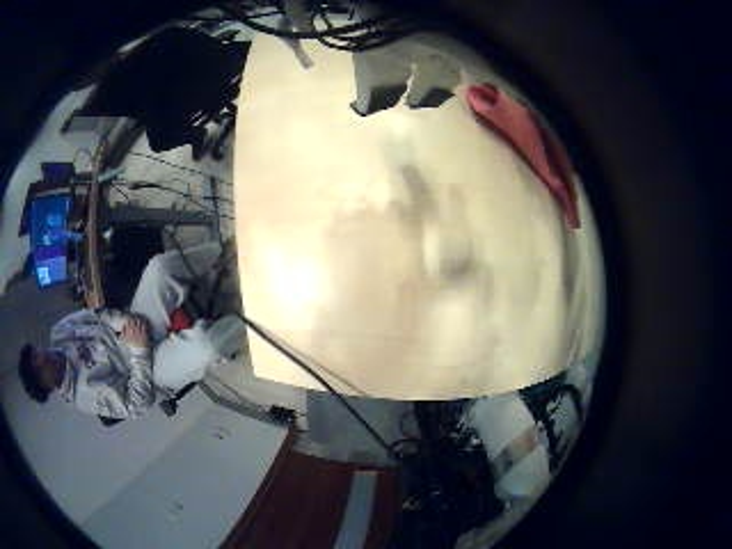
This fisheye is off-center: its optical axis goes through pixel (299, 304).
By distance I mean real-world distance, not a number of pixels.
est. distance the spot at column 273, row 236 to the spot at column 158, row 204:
186.6 centimeters
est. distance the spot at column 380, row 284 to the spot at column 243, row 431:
175.2 centimeters
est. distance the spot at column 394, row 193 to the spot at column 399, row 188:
0.7 centimeters
